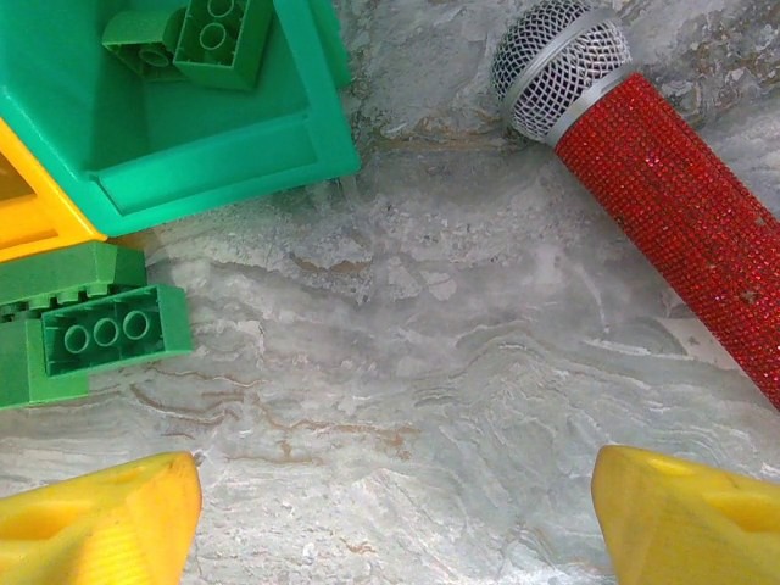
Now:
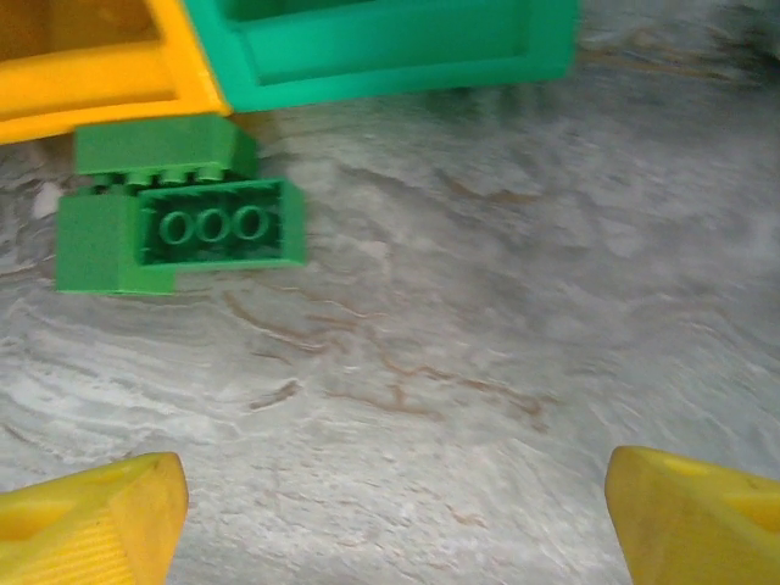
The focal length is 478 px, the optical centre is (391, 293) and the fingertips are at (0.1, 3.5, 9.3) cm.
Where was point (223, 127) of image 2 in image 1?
[103, 250]
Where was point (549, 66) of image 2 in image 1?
[340, 166]
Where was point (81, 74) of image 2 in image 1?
out of view
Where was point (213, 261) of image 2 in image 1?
[111, 362]
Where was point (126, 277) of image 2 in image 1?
[36, 389]
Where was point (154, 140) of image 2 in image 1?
[46, 270]
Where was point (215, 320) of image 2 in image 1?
[127, 411]
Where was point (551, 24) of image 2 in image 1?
[329, 138]
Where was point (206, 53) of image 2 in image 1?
[70, 199]
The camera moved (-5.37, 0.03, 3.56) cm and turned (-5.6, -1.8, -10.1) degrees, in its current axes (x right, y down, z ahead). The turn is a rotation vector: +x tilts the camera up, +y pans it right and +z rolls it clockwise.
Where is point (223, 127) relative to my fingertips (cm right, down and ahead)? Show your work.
Match in image 1: (103, 250)
Lens distortion: small
Corrected for the turn = (103, 250) rotated by (5.6, 1.8, 10.1) degrees = (134, 155)
Shift in x = 134 - 223 = -89 px
Pixels from centre = 134 - 391 = -257 px
Depth = (focal length * move right - pixels from centre * move ahead) / shift = (478 * (-5.37) - (-257) * 3.56) / (-89) = (-2566.86 - (-914.92)) / (-89) = -1651.94 / (-89) = 18.6 cm
Right of the camera = (x - centre x) * depth / focal length = (223 - 391) * 18.6 / 478 = -6.5 cm
Down from the camera = (y - centre y) * depth / focal length = (127 - 293) * 18.6 / 478 = -6.5 cm
Offset = (right, down, depth) - fingertips = (-6.5, -6.5, 18.6) - (0.1, 3.5, 9.3) = (-6.6, -10.0, 9.3) cm
Is that point where the fingertips would close? no
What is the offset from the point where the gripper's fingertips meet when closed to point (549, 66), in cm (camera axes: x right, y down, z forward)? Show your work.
Match in image 1: (340, 166)
Lens distortion: small
Corrected for the turn = (340, 166) rotated by (5.6, 1.8, 10.1) degrees = (382, 109)
Shift in x = 382 - 549 = -167 px
Pixels from centre = 382 - 391 = -9 px
Depth = (focal length * move right - pixels from centre * move ahead) / shift = (478 * (-5.37) - (-9) * 3.56) / (-167) = (-2566.86 - (-32.04)) / (-167) = -2534.82 / (-167) = 15.2 cm
Right of the camera = (x - centre x) * depth / focal length = (549 - 391) * 15.2 / 478 = 5.0 cm
Down from the camera = (y - centre y) * depth / focal length = (66 - 293) * 15.2 / 478 = -7.2 cm
Offset = (right, down, depth) - fingertips = (5.0, -7.2, 15.2) - (0.1, 3.5, 9.3) = (4.9, -10.7, 5.9) cm
Is that point where the fingertips would close? no
